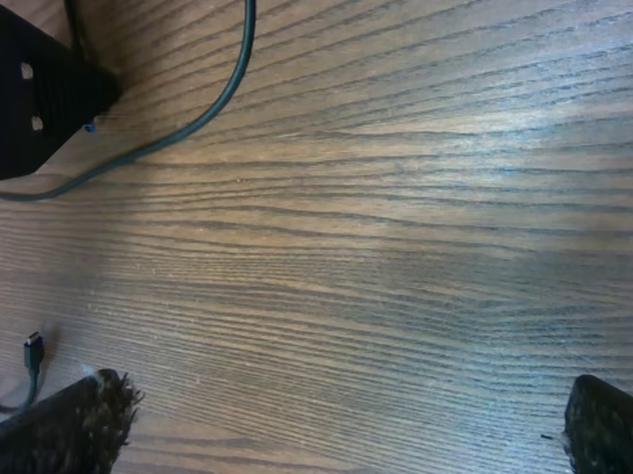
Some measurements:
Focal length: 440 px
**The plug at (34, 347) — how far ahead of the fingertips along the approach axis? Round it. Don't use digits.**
eighteen centimetres

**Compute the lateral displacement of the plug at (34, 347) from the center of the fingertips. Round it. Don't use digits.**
twenty-four centimetres left

